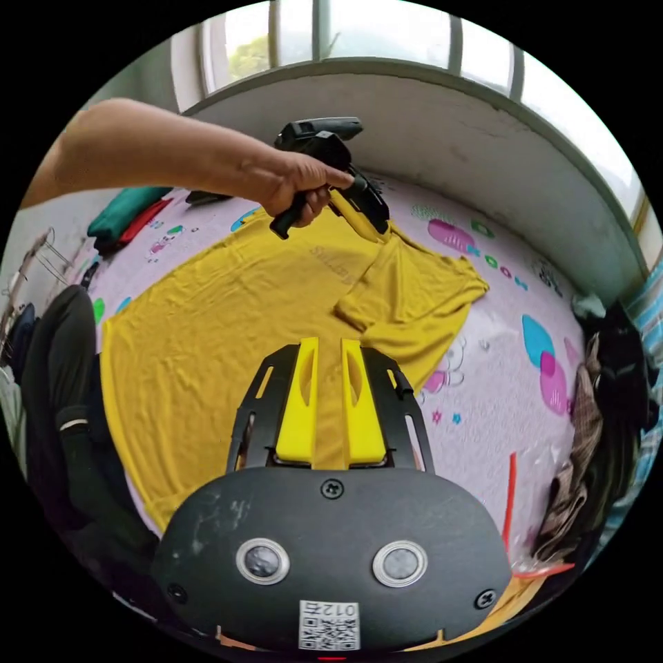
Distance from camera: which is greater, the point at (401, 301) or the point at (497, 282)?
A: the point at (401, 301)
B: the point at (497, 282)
B: the point at (497, 282)
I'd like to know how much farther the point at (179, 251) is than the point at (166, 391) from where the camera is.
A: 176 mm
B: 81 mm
A: 176 mm
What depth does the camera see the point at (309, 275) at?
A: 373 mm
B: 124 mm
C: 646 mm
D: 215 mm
A: 373 mm
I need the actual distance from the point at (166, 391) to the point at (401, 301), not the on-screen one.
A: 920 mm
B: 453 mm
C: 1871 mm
B: 453 mm
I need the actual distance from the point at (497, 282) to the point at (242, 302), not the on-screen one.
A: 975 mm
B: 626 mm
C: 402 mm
B: 626 mm
